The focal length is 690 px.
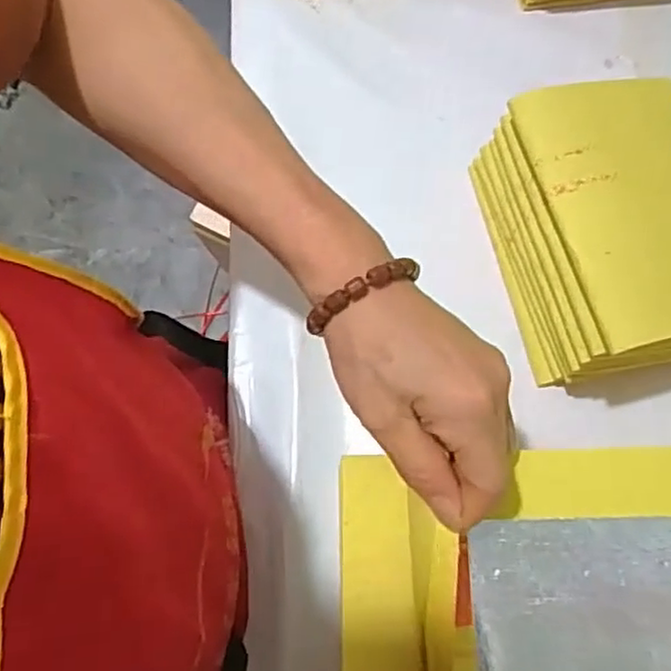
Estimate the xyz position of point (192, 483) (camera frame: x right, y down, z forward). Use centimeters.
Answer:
(-6.1, 6.3, 29.9)

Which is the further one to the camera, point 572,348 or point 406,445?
point 572,348

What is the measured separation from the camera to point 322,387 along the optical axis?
1.484ft

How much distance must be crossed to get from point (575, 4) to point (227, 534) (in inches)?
18.08

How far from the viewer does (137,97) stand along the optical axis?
0.293 meters

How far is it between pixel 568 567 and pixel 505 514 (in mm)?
37

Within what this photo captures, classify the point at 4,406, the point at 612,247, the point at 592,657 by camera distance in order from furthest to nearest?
the point at 612,247, the point at 592,657, the point at 4,406

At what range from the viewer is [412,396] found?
10.52 inches

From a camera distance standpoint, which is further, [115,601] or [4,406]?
[115,601]

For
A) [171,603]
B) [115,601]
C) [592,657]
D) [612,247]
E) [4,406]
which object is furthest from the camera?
[612,247]

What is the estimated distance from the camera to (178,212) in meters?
1.466

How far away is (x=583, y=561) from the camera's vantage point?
0.319 meters

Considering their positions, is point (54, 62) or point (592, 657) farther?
point (592, 657)

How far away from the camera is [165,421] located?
11.67 inches

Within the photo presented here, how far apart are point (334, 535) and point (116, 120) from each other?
0.269 meters

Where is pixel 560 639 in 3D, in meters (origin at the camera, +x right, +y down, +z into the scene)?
(0.102, 0.138, 0.311)

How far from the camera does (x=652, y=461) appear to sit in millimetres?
324

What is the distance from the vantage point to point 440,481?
27.6cm

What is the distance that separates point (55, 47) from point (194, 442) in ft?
0.577

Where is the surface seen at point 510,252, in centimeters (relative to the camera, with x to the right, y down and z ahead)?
(11.5, -5.4, 44.4)

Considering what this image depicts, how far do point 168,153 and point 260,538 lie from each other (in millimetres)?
246

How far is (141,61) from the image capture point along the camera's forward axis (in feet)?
0.963

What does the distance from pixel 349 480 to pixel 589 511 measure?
11.5 centimetres
